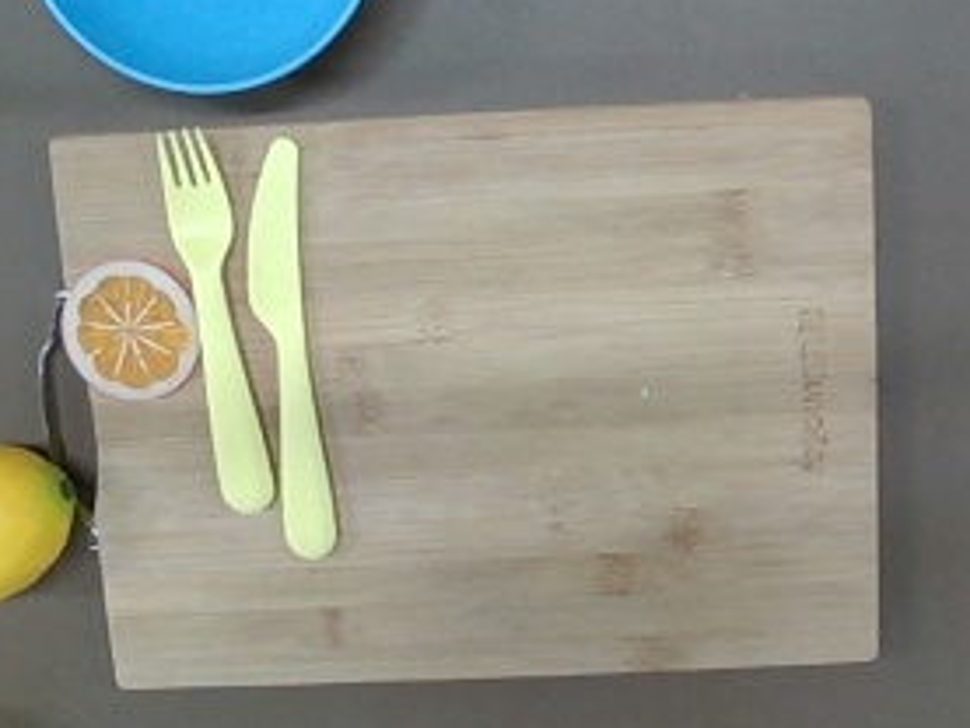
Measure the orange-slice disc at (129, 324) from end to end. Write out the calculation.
Actual span ~ 5.6 cm
Opposite edges: (129, 260), (129, 397)
Apparent span = 397 - 260 = 137 px
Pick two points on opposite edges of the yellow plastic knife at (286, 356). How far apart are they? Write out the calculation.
Actual span ~ 16.6 cm
Opposite edges: (266, 160), (307, 557)
Apparent span = sqrt((307 - 266)**2 + (557 - 160)**2) = 399 px
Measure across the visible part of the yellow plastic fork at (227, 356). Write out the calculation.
Actual span ~ 15.7 cm
Opposite edges: (184, 132), (257, 510)
Apparent span = sqrt((257 - 184)**2 + (510 - 132)**2) = 385 px
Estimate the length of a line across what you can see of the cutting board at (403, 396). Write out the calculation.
Actual span ~ 32.3 cm
Opposite edges: (92, 408), (872, 380)
Apparent span = sqrt((872 - 92)**2 + (408 - 380)**2) = 781 px
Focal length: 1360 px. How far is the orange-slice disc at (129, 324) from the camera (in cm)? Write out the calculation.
Depth = focal length * actual span / apparent span = 1360 * 5.6 / 137 = 55.6 cm
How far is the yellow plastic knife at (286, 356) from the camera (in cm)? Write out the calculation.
Depth = focal length * actual span / apparent span = 1360 * 16.6 / 399 = 56.6 cm
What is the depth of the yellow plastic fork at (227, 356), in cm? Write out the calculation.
Depth = focal length * actual span / apparent span = 1360 * 15.7 / 385 = 55.5 cm
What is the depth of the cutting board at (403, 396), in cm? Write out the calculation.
Depth = focal length * actual span / apparent span = 1360 * 32.3 / 781 = 56.2 cm
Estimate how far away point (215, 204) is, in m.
0.542
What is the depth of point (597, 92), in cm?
55.0
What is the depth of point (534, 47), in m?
0.547
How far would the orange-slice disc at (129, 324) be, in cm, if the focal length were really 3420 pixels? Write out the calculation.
Depth = focal length * actual span / apparent span = 3420 * 5.6 / 137 = 139.8 cm
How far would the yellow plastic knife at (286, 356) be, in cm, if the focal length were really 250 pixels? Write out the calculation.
Depth = focal length * actual span / apparent span = 250 * 16.6 / 399 = 10.4 cm
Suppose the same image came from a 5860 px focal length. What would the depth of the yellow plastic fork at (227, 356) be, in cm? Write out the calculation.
Depth = focal length * actual span / apparent span = 5860 * 15.7 / 385 = 239.0 cm
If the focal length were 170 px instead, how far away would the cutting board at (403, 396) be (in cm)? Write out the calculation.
Depth = focal length * actual span / apparent span = 170 * 32.3 / 781 = 7.0 cm
